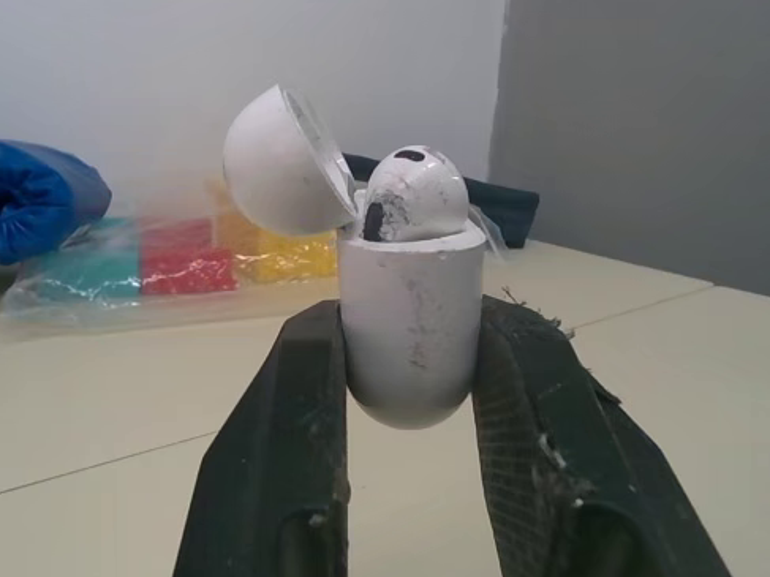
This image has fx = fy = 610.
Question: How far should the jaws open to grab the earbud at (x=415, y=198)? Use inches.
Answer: 0.5 inches

